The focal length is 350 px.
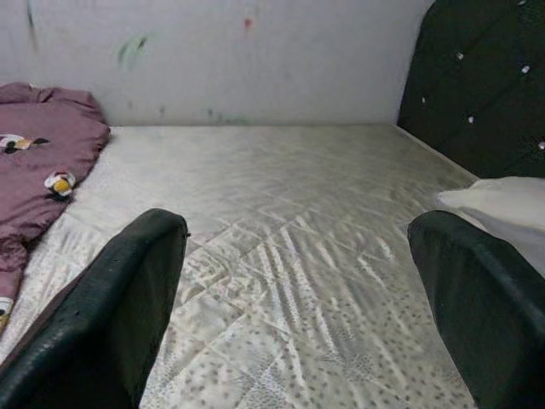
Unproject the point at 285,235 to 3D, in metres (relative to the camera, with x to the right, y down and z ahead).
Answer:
(0.032, 0.081, 0.802)

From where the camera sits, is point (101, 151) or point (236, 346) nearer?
point (236, 346)

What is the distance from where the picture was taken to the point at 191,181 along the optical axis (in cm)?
99.0

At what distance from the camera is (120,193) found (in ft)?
2.99

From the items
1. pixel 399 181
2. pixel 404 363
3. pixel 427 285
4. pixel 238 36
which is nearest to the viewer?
pixel 427 285

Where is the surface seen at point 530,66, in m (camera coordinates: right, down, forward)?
(0.716, -0.371, 0.960)

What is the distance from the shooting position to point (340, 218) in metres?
0.88

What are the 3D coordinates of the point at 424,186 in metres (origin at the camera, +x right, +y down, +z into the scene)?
(0.472, -0.044, 1.071)

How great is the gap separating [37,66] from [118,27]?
311 millimetres

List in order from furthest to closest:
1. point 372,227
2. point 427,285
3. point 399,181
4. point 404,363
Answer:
1. point 399,181
2. point 372,227
3. point 404,363
4. point 427,285

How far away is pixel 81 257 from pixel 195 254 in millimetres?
224

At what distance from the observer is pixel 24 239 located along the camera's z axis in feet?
2.25

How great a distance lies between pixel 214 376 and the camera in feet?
1.63

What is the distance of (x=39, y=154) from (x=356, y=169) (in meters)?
0.96

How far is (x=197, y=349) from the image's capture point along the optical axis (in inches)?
20.98

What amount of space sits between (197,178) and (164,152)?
220 millimetres

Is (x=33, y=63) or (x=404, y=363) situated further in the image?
(x=33, y=63)

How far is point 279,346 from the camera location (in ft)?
1.79

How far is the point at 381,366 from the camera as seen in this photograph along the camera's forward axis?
0.53 meters

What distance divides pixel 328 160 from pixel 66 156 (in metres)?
0.81

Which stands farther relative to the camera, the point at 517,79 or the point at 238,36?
the point at 238,36

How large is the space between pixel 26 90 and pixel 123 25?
39.7cm

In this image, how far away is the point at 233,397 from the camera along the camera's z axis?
0.47 m
